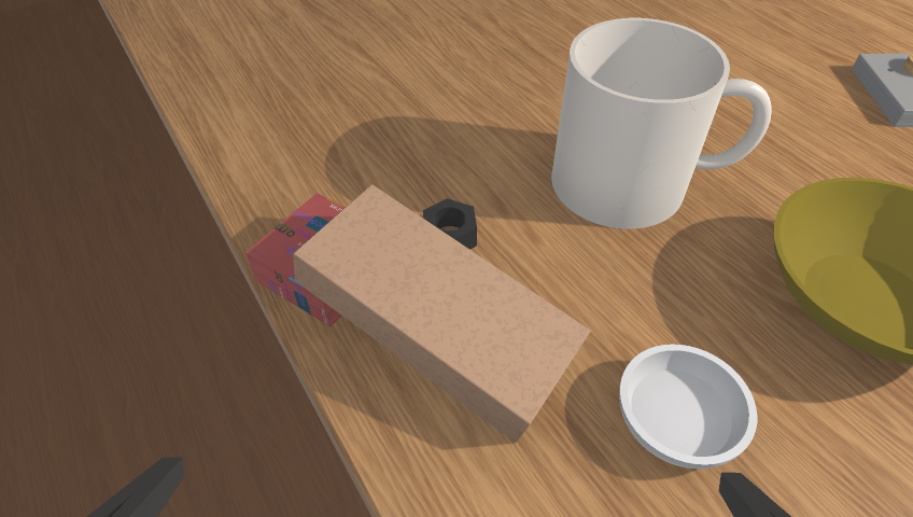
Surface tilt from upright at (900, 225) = 37 degrees
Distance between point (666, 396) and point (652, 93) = 21.1 cm
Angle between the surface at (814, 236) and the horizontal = 45 degrees
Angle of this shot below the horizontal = 49 degrees
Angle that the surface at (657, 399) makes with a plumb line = 90 degrees
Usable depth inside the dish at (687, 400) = 1.3 cm
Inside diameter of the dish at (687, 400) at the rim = 5.7 cm
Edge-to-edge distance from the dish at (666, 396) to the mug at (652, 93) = 10.0 cm
